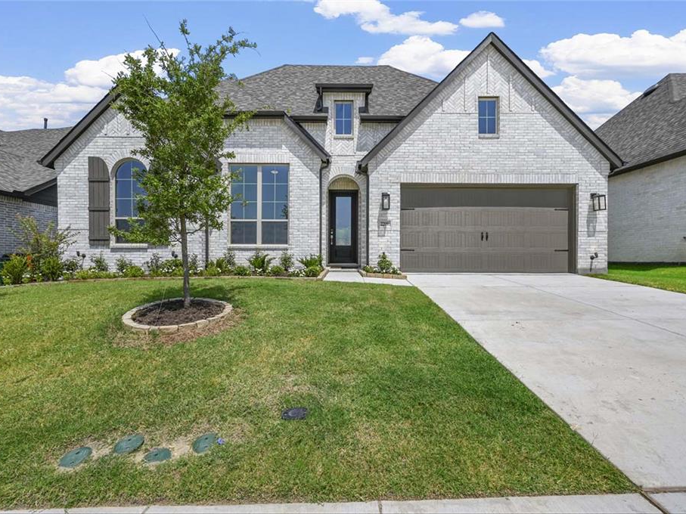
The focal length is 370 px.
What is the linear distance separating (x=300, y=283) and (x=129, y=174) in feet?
23.0

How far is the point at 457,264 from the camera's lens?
1227 centimetres

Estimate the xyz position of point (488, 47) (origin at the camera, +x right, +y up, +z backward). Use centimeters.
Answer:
(458, 662, -1170)

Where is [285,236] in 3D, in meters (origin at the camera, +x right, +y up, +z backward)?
(-1.83, 0.64, -11.76)

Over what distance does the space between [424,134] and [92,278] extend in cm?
1069

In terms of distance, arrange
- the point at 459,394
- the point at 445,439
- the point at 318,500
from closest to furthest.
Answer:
the point at 318,500
the point at 445,439
the point at 459,394

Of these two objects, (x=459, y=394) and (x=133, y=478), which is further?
(x=459, y=394)

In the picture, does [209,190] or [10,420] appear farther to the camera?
[209,190]

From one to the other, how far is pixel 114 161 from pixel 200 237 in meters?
3.54

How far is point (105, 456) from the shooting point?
2723 mm

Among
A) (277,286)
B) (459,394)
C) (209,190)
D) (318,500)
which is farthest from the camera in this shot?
(277,286)

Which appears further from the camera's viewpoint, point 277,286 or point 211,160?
point 277,286

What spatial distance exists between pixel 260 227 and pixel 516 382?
933cm

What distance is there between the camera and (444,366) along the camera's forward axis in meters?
4.06

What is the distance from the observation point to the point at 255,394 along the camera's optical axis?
3489mm

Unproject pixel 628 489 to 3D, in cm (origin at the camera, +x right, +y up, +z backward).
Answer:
(178, -145, -232)

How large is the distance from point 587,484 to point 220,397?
9.57ft

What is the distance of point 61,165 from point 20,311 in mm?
7309

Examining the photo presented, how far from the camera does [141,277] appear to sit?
1016 cm

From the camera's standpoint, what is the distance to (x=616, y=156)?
38.3 ft

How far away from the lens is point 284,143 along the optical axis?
38.4ft

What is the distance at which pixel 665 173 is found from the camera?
574 inches

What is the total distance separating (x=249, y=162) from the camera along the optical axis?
11623 millimetres
